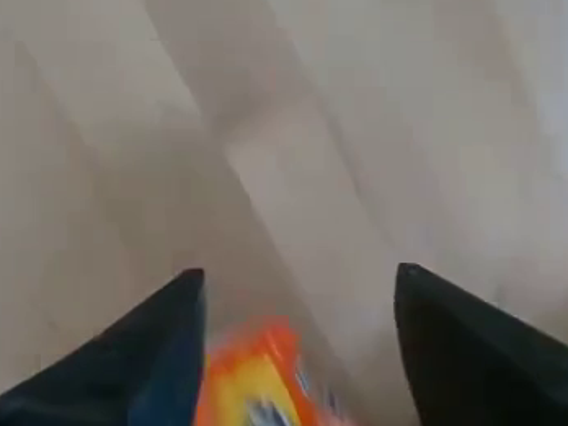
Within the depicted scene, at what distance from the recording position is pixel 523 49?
25.9cm

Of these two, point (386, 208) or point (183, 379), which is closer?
point (183, 379)

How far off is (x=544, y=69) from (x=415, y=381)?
0.216 metres

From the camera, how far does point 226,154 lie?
0.229 m

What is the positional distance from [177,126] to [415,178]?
0.365 ft

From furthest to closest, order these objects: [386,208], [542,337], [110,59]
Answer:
1. [386,208]
2. [110,59]
3. [542,337]

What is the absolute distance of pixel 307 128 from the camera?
236mm

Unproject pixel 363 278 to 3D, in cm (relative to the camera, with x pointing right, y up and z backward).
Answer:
(3.6, -3.0, -25.0)

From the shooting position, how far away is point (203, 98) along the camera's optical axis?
0.224 m

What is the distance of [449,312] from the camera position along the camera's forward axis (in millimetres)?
84

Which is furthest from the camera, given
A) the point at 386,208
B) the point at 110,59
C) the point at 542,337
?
the point at 386,208

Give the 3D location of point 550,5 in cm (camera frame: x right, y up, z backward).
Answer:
(12.7, 9.9, -26.0)

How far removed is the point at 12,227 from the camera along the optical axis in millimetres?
210

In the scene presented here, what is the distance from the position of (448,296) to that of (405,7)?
0.188 m

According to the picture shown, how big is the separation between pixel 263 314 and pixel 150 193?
2.87 inches

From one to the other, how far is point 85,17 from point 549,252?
0.241 metres

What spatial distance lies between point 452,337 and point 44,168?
7.12 inches

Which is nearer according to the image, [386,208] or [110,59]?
[110,59]

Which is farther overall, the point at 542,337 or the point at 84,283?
the point at 84,283

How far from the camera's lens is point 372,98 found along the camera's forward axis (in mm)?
243

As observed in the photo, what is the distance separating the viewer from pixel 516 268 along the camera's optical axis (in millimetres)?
269

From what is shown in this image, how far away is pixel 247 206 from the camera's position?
23.3cm

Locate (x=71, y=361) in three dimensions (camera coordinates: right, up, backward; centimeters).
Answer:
(-2.6, -1.8, -6.5)
